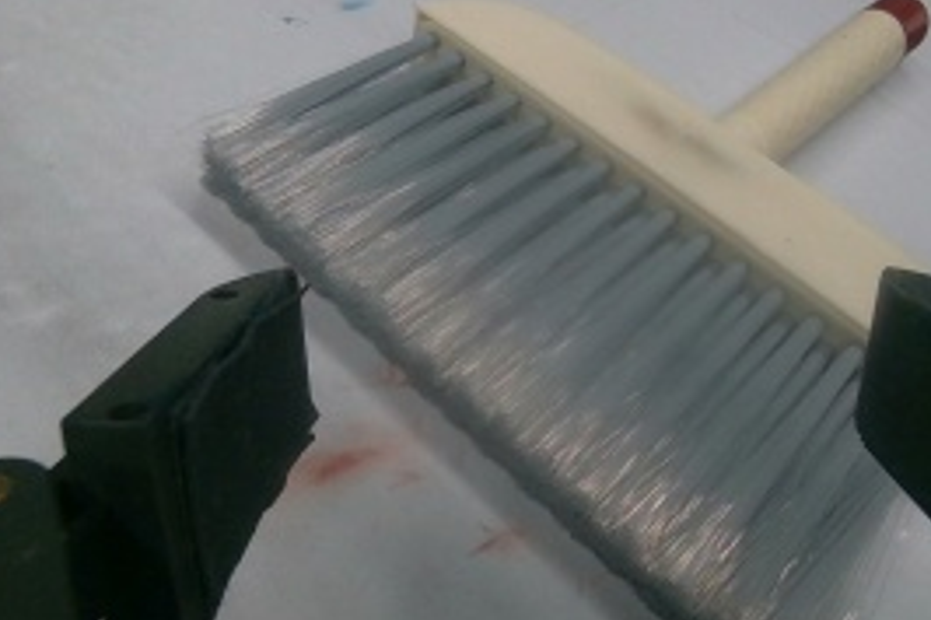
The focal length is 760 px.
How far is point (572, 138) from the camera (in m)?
0.178
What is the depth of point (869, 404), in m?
0.096
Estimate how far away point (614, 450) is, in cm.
13.5
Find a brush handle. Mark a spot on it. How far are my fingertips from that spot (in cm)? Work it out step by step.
Where the fingertips would meet: pixel (583, 334), depth ≈ 11.2 cm
Brush handle: pixel (852, 57), depth ≈ 23.5 cm
Ahead = object depth − fingertip depth = 23.5 − 11.2 = 12.3 cm
Right of the fingertips ≈ 9.3 cm
Down from the fingertips ≈ -7.8 cm
Distance = √(ahead² + right² + down²) = √(12.3² + 9.3² + (-7.8)²) = 17.3 cm
